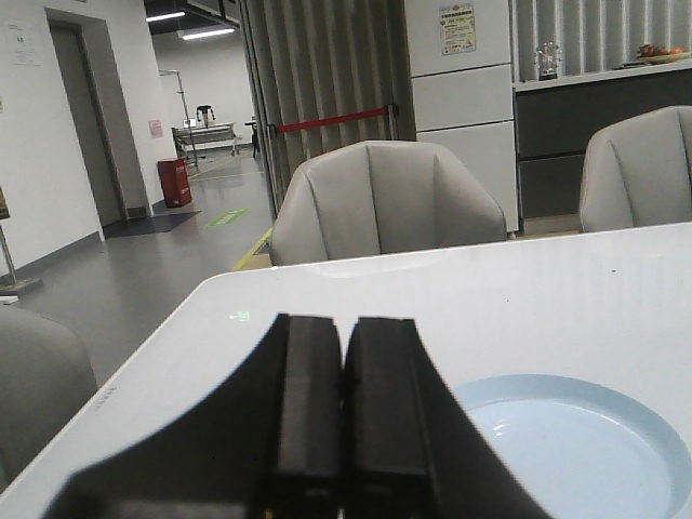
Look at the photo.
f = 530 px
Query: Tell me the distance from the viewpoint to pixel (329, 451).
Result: 7.5 centimetres.
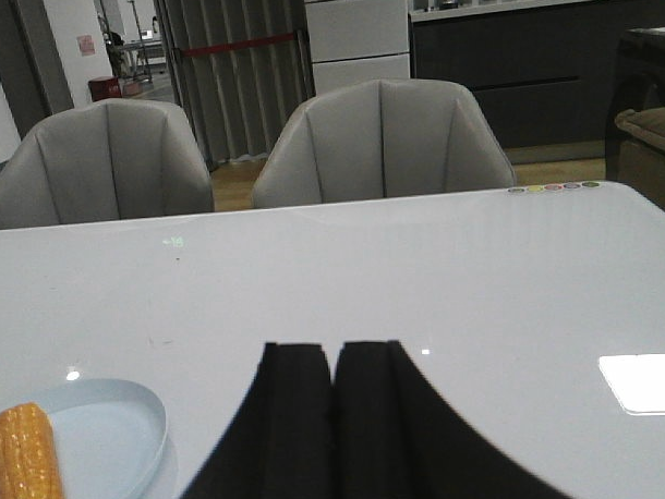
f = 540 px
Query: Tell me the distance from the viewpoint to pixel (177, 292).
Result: 67.4 centimetres.
